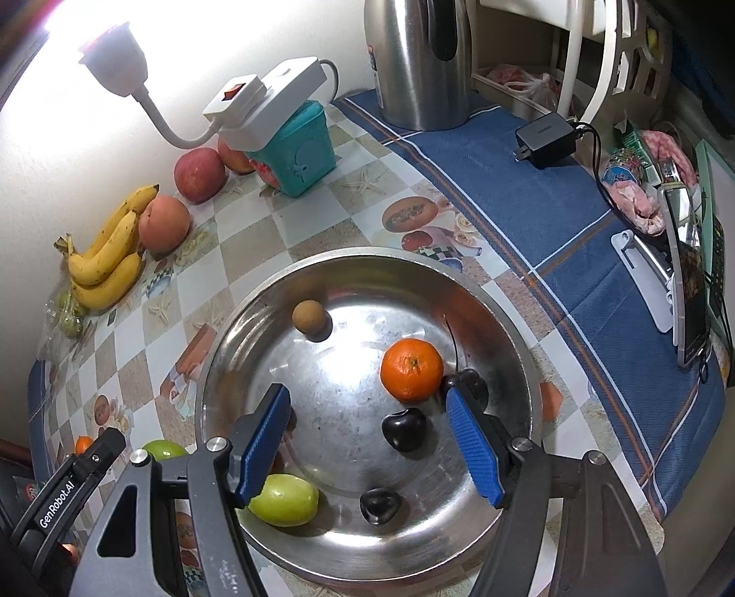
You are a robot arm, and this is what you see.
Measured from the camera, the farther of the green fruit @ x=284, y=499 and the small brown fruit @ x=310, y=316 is the small brown fruit.
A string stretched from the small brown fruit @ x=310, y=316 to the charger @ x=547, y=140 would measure twenty-nine centimetres.
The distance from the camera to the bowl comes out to nineteen centimetres.
